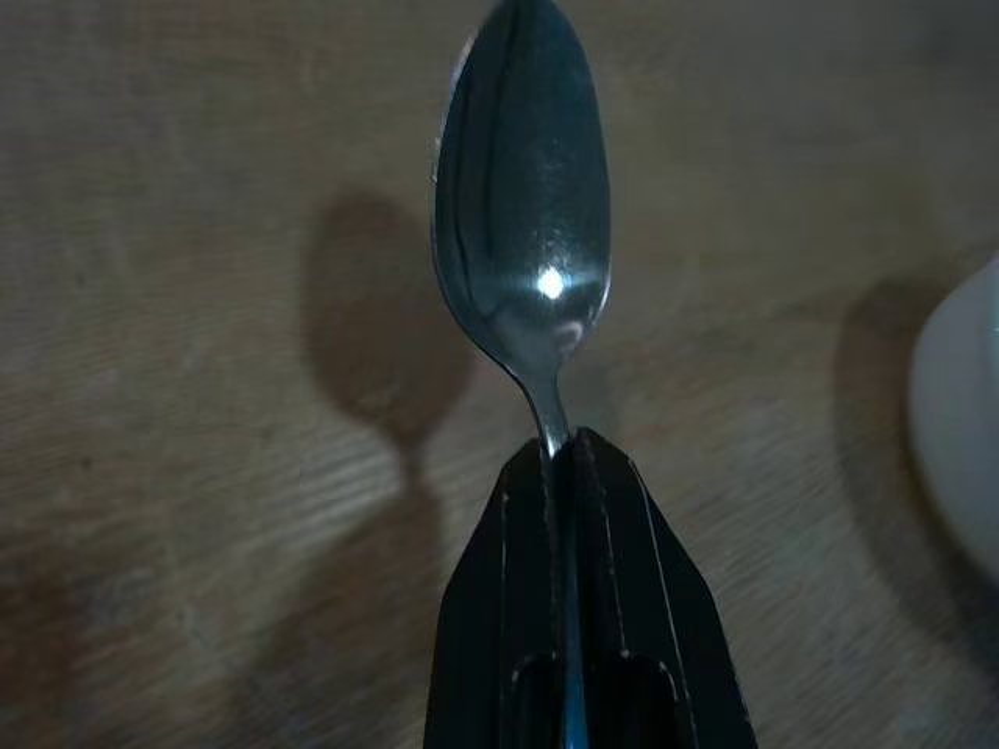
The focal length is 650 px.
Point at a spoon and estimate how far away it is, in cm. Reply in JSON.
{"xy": [522, 203], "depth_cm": 11.0}
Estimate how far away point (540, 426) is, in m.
0.104
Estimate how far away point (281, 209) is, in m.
0.144
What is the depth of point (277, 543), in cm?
12.1
